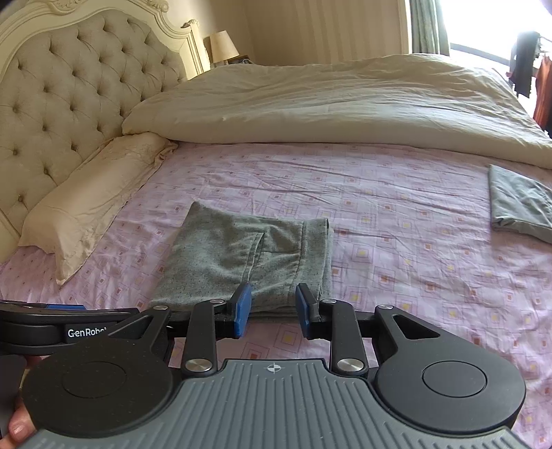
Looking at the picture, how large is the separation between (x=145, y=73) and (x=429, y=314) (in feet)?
4.822

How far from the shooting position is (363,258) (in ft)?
1.331

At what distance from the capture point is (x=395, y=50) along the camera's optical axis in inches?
57.33

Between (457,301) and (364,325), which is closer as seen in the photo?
(364,325)

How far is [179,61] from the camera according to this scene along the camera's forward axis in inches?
48.08

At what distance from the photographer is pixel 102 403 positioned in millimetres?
37

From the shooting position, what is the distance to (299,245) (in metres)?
0.397

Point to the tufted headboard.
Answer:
(62, 90)

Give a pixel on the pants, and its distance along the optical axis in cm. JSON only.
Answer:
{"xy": [242, 256], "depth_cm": 40.3}

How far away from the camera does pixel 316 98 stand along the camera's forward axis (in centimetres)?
83.4

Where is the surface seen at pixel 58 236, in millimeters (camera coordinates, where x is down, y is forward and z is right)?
(14, 513, -578)

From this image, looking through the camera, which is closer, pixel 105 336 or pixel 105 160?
pixel 105 336

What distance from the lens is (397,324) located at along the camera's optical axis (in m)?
0.074

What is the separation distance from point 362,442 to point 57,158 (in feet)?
3.755

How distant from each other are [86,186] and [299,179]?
2.125 ft

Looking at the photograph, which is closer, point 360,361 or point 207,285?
point 360,361

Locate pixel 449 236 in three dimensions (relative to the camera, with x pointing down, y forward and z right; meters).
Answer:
(0.010, 0.398, 0.328)

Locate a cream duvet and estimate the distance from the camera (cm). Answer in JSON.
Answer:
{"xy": [328, 111], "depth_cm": 72.2}

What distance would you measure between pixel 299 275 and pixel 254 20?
2.534 metres

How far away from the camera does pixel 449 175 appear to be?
1.684 ft
